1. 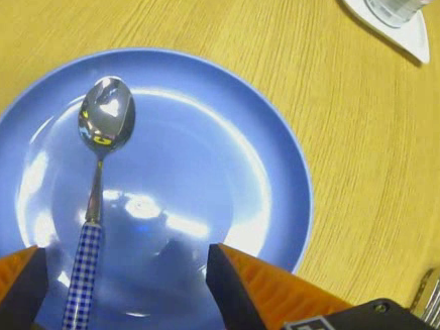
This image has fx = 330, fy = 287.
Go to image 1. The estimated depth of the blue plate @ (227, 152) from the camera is 20.1 cm.
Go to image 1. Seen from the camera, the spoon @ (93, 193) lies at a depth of 17.2 cm.
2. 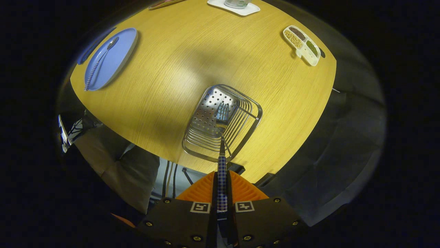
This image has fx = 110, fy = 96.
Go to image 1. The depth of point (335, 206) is 23.1 cm.
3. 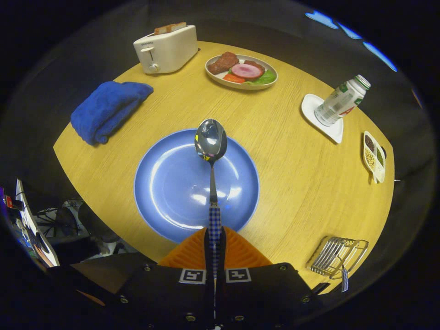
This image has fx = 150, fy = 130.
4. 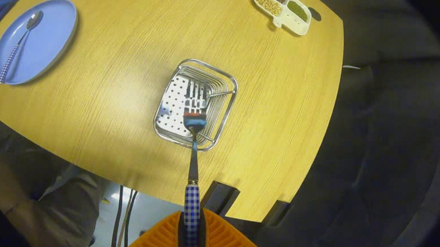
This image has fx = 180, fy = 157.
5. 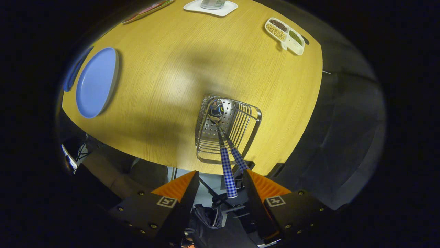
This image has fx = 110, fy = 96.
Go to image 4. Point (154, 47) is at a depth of 25.7 cm.
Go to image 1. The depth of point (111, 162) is 18.0 cm.
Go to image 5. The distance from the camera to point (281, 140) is 30.0 cm.
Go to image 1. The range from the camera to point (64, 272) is 16.0 cm.
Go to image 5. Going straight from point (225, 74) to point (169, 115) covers 14.3 cm.
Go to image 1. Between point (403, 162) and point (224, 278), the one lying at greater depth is point (403, 162).
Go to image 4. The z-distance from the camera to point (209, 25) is 28.4 cm.
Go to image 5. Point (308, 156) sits 30.4 cm from the camera.
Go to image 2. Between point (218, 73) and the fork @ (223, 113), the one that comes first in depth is point (218, 73).
